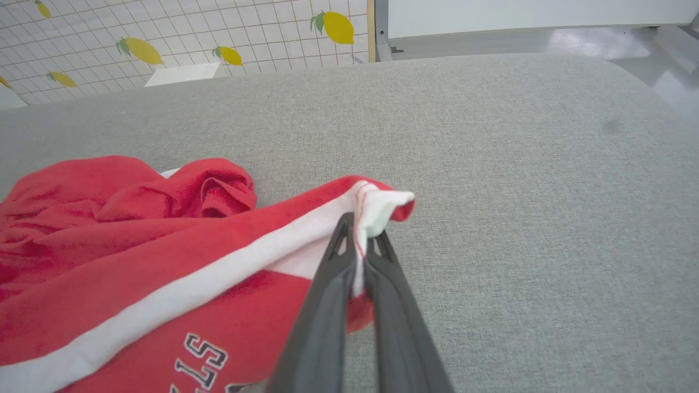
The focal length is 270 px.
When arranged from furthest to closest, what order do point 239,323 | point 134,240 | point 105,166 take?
point 105,166 > point 134,240 > point 239,323

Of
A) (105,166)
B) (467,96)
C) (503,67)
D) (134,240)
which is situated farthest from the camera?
(503,67)

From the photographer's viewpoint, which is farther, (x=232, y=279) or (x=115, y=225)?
(x=115, y=225)

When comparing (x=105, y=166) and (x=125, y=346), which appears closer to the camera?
(x=125, y=346)

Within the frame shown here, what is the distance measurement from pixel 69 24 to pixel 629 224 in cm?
121.0

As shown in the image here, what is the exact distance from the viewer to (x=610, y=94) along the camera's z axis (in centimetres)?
27.5

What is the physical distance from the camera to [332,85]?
0.312 metres

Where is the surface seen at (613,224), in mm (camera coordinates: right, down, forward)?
(185, 20, 186)

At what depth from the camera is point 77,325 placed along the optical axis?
12.8 centimetres

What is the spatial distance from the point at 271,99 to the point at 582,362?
1.098 feet

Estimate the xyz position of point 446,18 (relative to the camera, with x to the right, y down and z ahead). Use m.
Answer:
(0.310, -0.573, 0.861)

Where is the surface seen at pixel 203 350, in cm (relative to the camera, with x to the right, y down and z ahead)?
(-6.6, 7.0, 11.9)

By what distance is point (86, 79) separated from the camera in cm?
83.5

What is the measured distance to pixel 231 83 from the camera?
1.123 ft

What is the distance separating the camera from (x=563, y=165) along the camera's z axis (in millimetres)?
217

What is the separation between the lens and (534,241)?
0.180 meters

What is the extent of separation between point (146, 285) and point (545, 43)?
1253mm

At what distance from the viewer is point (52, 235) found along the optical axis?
15.5 centimetres

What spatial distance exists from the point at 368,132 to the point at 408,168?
0.057 meters

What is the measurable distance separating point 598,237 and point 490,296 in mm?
92

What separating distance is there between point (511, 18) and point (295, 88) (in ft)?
3.014

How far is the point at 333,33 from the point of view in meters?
0.742

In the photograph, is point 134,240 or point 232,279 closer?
point 232,279
